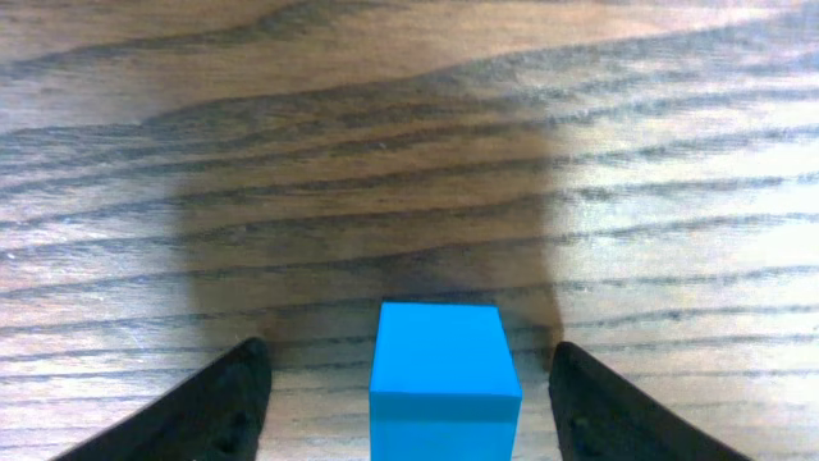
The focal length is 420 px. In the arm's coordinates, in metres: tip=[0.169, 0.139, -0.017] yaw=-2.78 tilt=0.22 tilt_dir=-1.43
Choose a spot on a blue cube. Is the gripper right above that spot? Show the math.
Blue cube: pixel (444, 342)
Spot straight below the gripper: (411, 359)
Error right in the picture ≈ 0.007 m
Error up in the picture ≈ 0.013 m
Picture right, in the arm's axes = (cos(yaw), sin(yaw)) = (cos(-2.78), sin(-2.78)) = (-0.935, -0.354)
Picture up, in the arm's axes = (-sin(yaw), cos(yaw)) = (0.354, -0.935)
Move = error right × picture right + error up × picture up = 0.007 × (-0.935, -0.354) + 0.013 × (0.354, -0.935) = (-0.002, -0.015) m
Target = tip + move = (0.169, 0.139) + (-0.002, -0.015) = (0.167, 0.124) m
Length of the move = √((-0.002)² + (-0.015)²) = 0.015 m
Lined up (within 0.02 m)? 0.015 < 0.02, so yes
